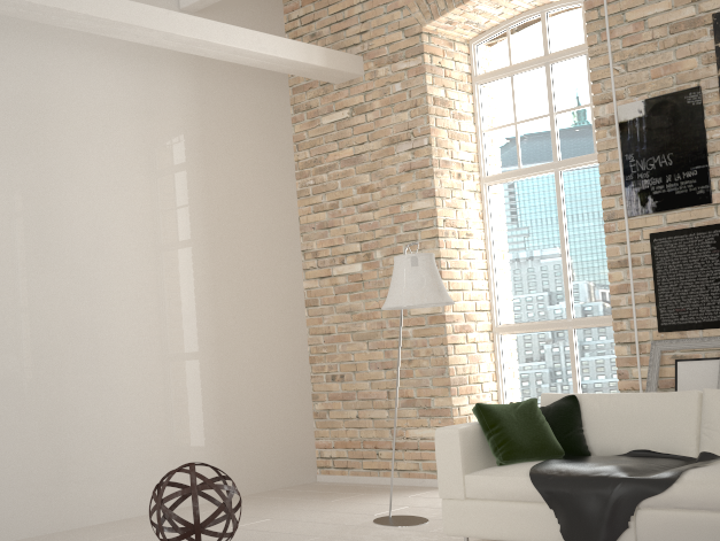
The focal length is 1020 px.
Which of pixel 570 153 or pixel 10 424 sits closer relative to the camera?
pixel 10 424

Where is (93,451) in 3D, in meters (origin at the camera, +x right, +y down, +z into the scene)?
(-1.97, 1.34, 7.44)

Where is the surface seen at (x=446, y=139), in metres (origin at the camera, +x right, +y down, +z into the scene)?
(0.70, -1.08, 8.55)

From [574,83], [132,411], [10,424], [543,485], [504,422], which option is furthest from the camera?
[574,83]

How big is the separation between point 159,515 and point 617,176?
3.92 m

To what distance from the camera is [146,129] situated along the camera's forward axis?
26.8 ft

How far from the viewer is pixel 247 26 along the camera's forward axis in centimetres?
915

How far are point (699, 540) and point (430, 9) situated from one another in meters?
5.07

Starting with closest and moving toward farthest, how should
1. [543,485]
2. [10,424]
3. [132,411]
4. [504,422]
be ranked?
[543,485]
[504,422]
[10,424]
[132,411]

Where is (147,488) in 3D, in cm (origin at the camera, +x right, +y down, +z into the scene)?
(-164, 169, 777)

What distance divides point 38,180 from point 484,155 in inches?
147

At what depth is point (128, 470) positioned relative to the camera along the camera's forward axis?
765cm

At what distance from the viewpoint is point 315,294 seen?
9.23 metres

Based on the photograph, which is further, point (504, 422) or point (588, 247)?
point (588, 247)

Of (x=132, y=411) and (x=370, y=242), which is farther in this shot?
(x=370, y=242)

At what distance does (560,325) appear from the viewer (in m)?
8.33

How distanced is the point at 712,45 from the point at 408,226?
2.74 metres

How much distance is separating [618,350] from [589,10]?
2428 mm

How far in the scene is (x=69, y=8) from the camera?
6653 millimetres

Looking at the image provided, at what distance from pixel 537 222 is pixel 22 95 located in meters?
4.18

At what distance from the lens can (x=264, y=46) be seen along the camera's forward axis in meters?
7.99

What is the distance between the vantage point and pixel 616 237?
7.32 metres

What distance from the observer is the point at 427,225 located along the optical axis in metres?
8.40
